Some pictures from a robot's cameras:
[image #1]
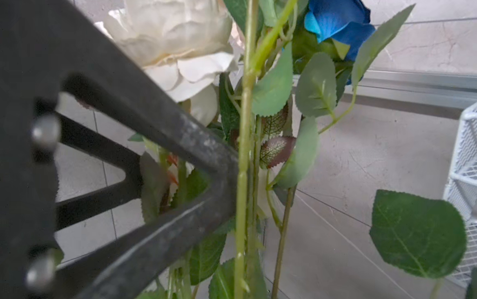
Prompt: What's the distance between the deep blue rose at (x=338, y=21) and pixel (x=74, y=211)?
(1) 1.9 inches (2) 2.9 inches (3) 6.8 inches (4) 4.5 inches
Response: 3

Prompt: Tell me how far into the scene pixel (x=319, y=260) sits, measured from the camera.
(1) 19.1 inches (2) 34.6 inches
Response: 1

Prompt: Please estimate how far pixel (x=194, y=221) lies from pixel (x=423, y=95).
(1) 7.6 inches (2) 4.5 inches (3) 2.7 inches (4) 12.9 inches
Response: 4

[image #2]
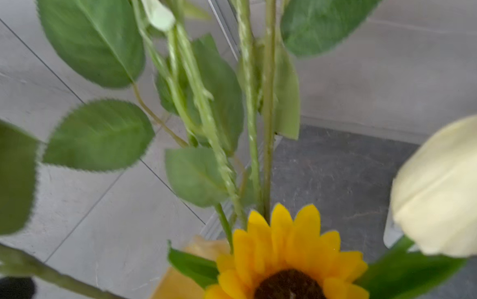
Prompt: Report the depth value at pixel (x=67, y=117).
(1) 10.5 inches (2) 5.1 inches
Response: 2

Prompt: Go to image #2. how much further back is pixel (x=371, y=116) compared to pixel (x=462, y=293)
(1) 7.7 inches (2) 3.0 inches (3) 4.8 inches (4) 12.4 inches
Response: 1

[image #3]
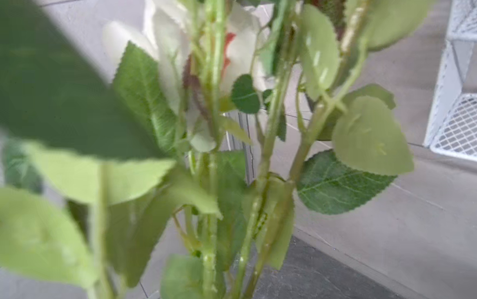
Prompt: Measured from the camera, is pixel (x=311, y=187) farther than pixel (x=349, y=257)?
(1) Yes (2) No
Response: 2

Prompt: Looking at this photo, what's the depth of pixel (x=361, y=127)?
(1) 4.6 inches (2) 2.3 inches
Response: 1

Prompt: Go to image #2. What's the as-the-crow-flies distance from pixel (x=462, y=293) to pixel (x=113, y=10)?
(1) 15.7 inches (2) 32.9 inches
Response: 1

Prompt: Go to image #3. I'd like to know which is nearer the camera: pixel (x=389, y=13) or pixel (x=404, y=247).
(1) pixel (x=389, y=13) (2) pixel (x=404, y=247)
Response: 1

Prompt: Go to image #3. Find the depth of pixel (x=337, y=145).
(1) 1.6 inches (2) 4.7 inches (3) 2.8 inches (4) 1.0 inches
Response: 2

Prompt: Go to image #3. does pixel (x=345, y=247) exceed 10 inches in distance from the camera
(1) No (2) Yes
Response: 2

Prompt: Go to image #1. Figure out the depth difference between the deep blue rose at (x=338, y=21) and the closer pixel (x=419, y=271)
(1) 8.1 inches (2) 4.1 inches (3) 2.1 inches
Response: 3

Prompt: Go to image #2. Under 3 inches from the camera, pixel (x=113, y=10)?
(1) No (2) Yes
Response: 1

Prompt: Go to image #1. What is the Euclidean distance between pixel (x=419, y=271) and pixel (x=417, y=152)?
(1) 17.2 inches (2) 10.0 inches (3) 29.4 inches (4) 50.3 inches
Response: 2

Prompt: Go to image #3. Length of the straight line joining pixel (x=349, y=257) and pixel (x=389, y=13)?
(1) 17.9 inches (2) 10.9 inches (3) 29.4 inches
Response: 1

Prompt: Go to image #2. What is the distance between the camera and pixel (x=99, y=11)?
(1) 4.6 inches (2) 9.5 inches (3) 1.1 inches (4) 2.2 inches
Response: 1

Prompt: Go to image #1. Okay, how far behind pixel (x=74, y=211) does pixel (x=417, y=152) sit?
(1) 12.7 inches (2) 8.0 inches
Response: 2

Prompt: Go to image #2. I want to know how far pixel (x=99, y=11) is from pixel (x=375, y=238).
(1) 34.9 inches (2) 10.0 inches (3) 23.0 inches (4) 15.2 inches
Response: 4

